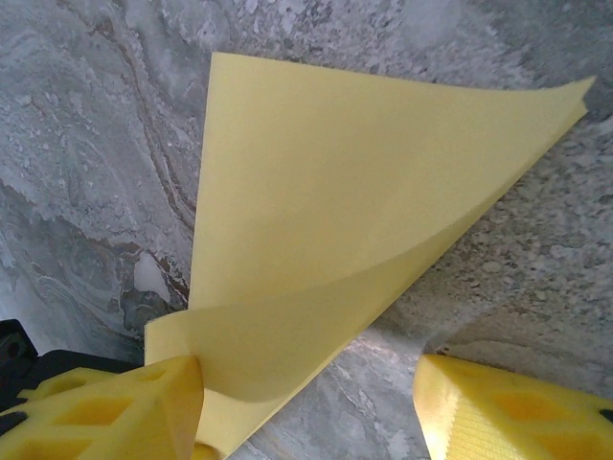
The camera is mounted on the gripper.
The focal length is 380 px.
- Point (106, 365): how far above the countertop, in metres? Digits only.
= 0.019
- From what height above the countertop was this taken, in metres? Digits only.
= 0.085
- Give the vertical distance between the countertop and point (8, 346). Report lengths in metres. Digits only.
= 0.032
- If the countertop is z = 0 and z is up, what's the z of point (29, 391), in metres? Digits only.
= 0.041
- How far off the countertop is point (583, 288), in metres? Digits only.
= 0.000
